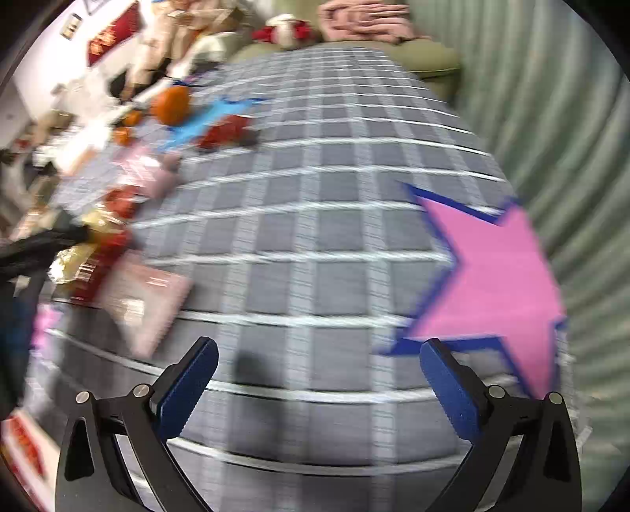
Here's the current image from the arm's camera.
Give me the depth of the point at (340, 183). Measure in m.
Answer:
0.194
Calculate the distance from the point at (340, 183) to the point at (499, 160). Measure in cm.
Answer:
87.2
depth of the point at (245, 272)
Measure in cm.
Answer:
16.4
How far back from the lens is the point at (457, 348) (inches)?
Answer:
4.7
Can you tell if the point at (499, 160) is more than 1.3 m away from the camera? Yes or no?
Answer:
No.
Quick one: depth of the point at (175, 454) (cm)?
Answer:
10.4
